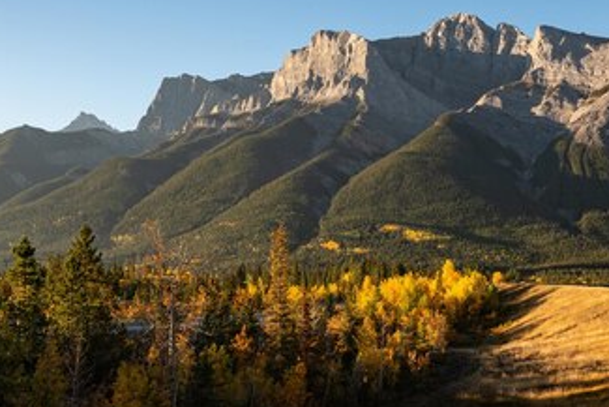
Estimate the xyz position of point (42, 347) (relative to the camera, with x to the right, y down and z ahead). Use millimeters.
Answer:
(-20555, 11618, 54506)

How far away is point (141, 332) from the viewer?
8070 cm

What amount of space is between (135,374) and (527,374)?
139ft

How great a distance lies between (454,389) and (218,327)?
27951mm

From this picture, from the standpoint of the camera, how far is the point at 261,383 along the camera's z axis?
63633 millimetres

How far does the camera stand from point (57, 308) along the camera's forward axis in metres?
56.2

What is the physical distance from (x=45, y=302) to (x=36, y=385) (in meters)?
15.8

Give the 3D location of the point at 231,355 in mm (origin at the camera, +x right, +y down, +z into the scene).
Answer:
(-7455, 16175, 69405)

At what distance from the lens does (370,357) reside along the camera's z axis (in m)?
76.3

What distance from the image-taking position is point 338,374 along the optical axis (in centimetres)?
7366

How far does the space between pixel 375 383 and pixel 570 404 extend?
87.5 feet

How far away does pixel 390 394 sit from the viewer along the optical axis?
74.2 meters

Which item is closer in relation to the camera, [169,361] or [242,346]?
[169,361]

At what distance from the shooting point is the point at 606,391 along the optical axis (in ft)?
170

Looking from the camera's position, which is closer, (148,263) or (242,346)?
(148,263)

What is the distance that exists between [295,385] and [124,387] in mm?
17980

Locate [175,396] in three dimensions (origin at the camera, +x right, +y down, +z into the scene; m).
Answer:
(-10.45, 16.08, 54.87)

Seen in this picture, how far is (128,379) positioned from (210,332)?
1832 centimetres

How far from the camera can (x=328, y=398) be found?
7113 cm

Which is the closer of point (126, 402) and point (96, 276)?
point (126, 402)

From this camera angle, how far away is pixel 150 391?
55.5 meters
